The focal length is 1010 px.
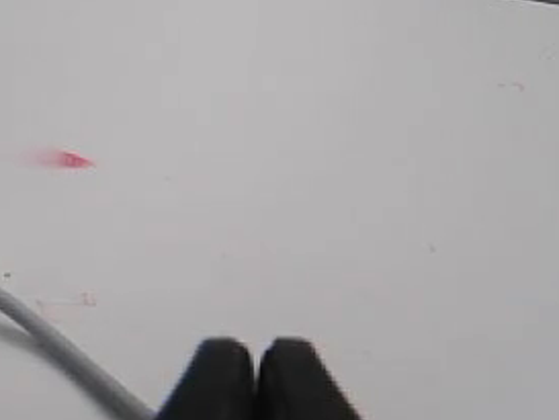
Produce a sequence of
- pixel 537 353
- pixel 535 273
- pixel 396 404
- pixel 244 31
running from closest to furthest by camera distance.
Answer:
pixel 396 404 < pixel 537 353 < pixel 535 273 < pixel 244 31

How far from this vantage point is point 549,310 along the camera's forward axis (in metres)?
0.422

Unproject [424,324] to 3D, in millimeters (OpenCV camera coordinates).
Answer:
(58, 46, 407)

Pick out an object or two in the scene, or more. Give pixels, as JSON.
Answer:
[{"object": "cord", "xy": [50, 337]}]

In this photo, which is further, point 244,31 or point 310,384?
point 244,31

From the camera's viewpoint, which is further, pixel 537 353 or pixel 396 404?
pixel 537 353

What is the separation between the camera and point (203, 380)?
10.4 cm

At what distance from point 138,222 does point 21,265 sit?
5.6 cm

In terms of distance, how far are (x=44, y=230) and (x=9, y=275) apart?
1.23 inches

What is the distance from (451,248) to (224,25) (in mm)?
231

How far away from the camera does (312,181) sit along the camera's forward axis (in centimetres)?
48.0

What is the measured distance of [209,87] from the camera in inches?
21.35

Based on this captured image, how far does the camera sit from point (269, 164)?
1.600 ft

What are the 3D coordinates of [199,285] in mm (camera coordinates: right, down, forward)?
(-33, 31, 410)

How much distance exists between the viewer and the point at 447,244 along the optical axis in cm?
45.1

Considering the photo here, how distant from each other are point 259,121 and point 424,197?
0.319 feet

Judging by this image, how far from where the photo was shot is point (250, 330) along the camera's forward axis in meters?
0.393

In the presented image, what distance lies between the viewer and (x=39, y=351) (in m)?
0.370
